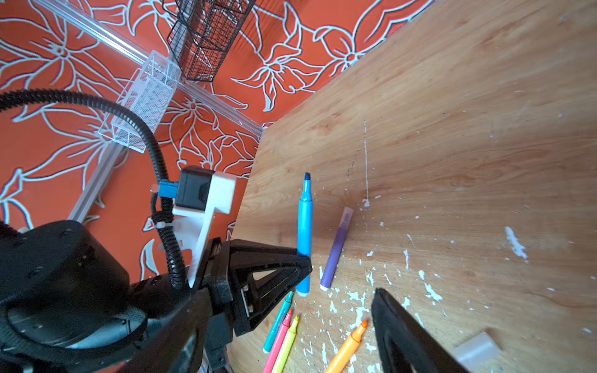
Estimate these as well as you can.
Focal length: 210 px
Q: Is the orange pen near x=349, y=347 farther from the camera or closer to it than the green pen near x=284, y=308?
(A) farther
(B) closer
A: B
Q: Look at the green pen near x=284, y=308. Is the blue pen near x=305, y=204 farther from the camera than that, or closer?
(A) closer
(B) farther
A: A
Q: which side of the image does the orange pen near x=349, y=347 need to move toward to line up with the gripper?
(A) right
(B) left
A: B
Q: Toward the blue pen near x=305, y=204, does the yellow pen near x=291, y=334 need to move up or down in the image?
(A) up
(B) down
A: A
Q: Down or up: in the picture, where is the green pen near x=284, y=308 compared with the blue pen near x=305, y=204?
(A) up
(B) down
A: B
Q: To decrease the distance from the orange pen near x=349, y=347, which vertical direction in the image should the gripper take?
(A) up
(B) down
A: B
